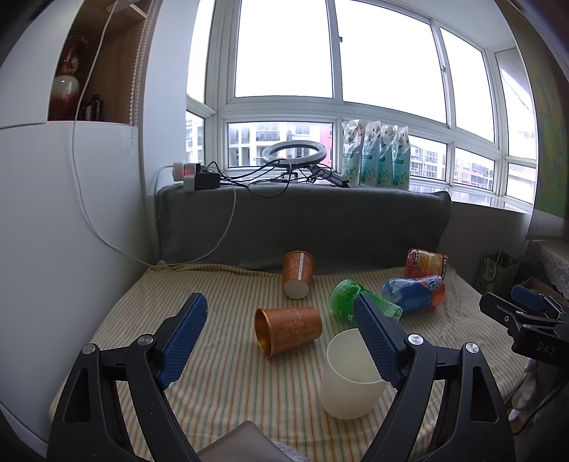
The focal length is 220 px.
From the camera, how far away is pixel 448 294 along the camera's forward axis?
0.38 m

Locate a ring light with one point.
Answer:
[294, 152]

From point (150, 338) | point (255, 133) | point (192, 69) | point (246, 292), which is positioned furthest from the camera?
point (255, 133)

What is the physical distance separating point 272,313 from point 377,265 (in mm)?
402

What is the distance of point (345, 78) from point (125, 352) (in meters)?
1.52

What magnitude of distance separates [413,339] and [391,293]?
0.32 metres

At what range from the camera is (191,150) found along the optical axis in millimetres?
1008

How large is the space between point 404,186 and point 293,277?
0.55 m

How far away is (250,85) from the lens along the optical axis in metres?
1.09

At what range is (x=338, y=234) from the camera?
543 mm

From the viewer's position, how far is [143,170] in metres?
0.51

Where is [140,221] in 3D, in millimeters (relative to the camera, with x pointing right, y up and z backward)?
(-393, 43, -520)

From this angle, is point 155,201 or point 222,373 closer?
point 222,373

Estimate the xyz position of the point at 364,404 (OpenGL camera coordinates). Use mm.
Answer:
(86, -173, -163)

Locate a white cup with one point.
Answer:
[350,377]

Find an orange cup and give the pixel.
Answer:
(288,329)

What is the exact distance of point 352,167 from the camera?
0.67 metres

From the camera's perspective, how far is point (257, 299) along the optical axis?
424mm

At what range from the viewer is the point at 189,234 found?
542 mm

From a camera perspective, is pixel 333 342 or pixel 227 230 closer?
pixel 333 342
